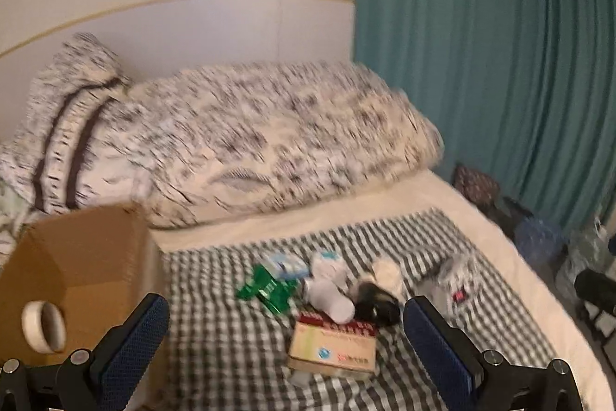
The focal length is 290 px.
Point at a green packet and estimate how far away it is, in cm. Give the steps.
Position in the image: (274, 292)
Opposite edges: (249, 280), (288, 299)
Size in pixels = sqrt((288 - 249)^2 + (299 - 280)^2) = 43 px
Actual size: about 6.4 cm
Distance = focal length * actual size / size in pixels = 290 * 6.4 / 43 = 43.2 cm
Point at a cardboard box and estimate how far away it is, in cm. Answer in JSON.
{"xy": [323, 346], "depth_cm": 31.5}
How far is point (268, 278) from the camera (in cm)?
41.9
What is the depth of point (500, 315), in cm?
35.5
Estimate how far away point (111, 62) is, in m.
0.707
